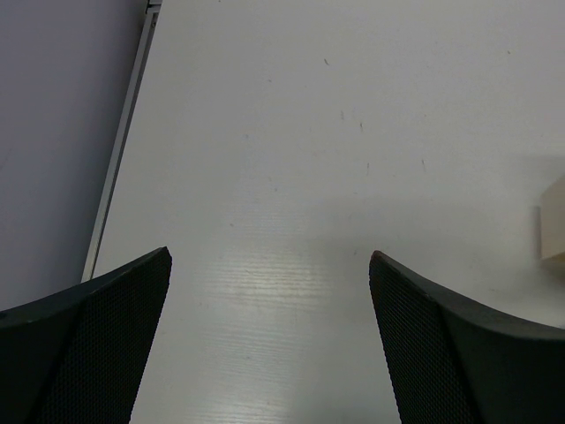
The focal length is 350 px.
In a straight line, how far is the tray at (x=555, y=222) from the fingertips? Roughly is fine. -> 0.35 meters
